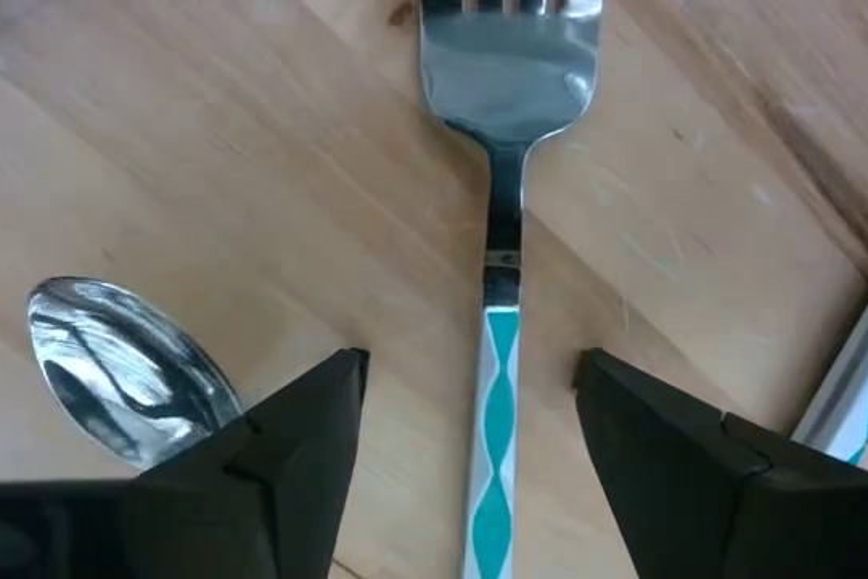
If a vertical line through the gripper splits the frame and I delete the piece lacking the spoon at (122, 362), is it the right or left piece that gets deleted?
Right.
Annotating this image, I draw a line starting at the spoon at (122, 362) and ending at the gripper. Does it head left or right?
Right.
